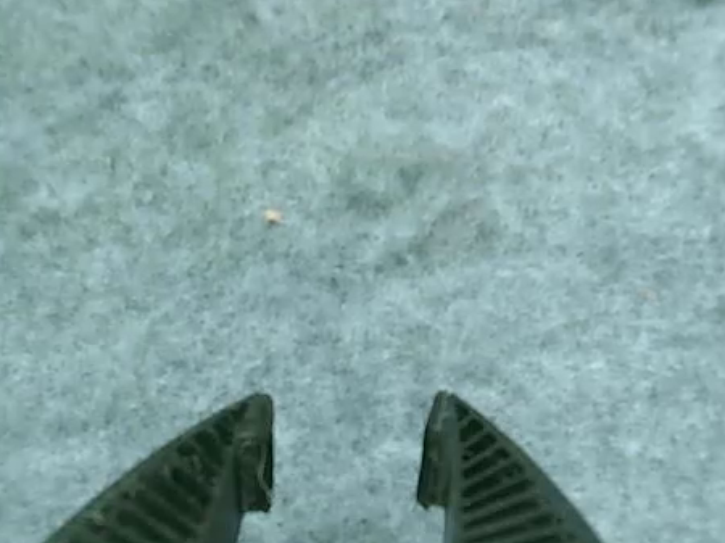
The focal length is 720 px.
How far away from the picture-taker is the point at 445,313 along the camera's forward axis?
0.460 feet

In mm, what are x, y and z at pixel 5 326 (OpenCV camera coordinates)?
(-68, 10, 136)

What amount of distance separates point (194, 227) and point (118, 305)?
0.021m

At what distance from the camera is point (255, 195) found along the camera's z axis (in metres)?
0.142

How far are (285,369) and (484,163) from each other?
56 mm

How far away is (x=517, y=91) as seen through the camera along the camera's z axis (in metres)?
0.149

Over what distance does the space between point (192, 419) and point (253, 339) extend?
0.75 inches

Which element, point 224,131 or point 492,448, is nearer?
point 492,448

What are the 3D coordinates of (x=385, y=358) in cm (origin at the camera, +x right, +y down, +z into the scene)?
(0.4, 1.7, 13.9)

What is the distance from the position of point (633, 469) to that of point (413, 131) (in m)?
0.077

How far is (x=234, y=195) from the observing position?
14.2 centimetres

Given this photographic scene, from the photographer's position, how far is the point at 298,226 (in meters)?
0.141

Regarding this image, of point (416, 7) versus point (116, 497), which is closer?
point (116, 497)

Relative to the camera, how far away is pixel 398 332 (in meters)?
0.139

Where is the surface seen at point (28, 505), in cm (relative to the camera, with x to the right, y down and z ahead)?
(-6.2, 4.3, 13.2)

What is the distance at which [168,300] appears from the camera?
0.138 m

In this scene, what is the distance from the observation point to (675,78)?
0.151 m

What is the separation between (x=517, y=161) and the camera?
146 millimetres

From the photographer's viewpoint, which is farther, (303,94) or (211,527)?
(303,94)

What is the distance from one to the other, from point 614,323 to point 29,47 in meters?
0.127

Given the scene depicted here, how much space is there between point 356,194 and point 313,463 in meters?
0.052
